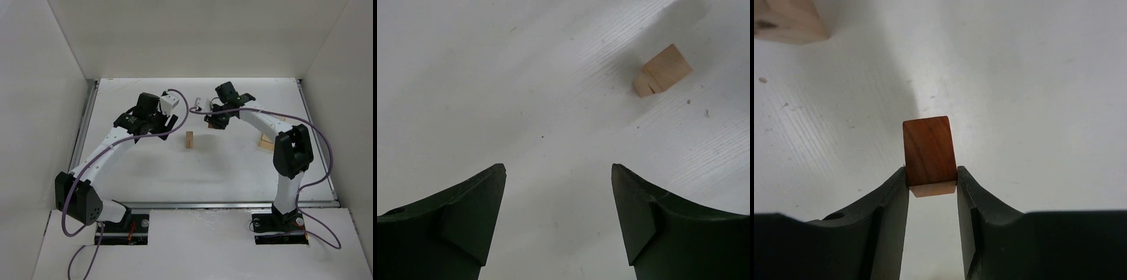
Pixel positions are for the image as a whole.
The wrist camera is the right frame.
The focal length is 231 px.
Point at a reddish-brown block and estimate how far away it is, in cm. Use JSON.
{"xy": [929, 148], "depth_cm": 14.4}
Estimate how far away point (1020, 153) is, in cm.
26.0
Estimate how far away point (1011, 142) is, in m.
0.254
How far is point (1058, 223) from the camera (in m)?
0.032
